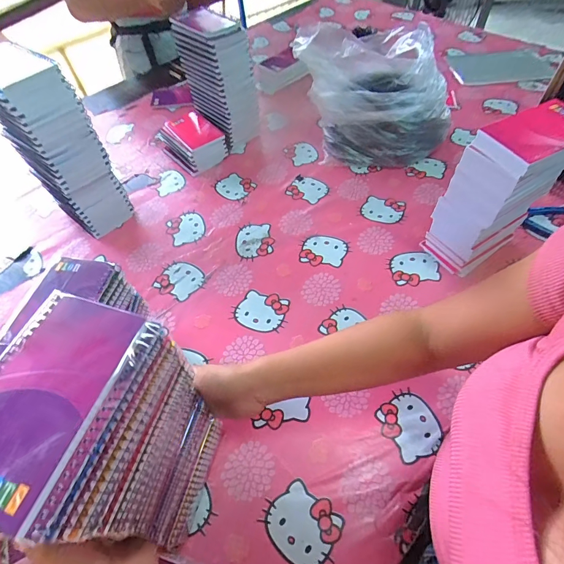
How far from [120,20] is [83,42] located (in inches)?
10.59

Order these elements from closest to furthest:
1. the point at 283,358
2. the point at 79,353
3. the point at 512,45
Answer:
the point at 79,353 → the point at 283,358 → the point at 512,45

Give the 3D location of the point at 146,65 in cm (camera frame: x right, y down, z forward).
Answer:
(-44.7, -71.1, 116.6)

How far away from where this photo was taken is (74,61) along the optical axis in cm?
140.9

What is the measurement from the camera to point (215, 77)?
71.0 cm

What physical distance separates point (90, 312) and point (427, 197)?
2.098 ft

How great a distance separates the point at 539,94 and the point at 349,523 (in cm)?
103.2

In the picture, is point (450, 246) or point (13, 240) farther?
point (13, 240)

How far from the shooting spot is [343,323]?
1.831 feet

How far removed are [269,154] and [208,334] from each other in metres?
0.484

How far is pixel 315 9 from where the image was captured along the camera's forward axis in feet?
4.101

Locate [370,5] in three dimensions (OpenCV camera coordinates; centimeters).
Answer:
(31.2, -97.4, 124.9)

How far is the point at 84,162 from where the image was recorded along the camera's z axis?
1.930 feet

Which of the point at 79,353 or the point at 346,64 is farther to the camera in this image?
the point at 346,64

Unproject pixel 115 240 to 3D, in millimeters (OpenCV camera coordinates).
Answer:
(-322, -81, 686)

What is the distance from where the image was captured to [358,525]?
1.329 ft

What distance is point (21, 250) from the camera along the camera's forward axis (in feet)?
2.229

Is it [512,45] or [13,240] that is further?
[512,45]

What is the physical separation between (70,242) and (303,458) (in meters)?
0.576

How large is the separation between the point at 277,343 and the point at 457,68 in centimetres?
96.7

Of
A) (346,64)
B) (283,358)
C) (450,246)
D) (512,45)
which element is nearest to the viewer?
(283,358)

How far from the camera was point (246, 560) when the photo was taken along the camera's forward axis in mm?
393

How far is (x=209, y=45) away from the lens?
0.662 meters
